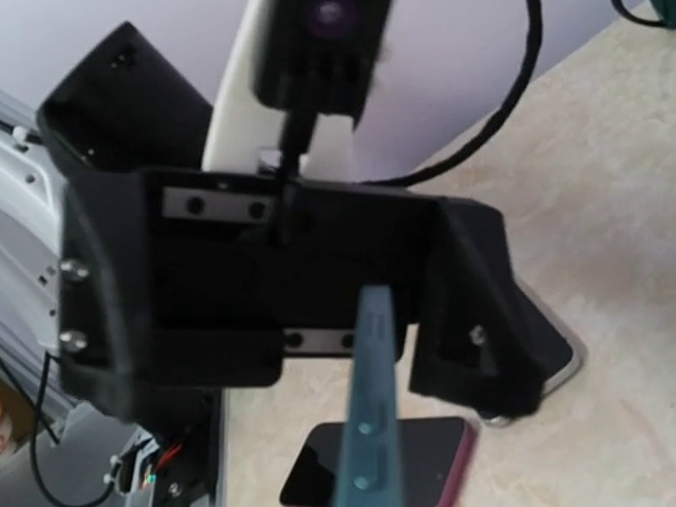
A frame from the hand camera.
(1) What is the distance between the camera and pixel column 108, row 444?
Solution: Somewhere near 29in.
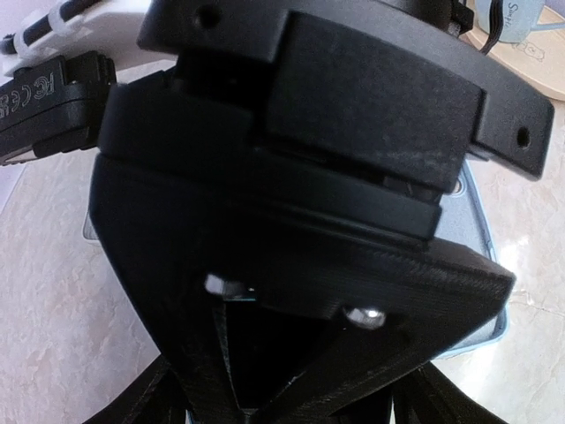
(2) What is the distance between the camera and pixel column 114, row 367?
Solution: Somewhere near 8in.
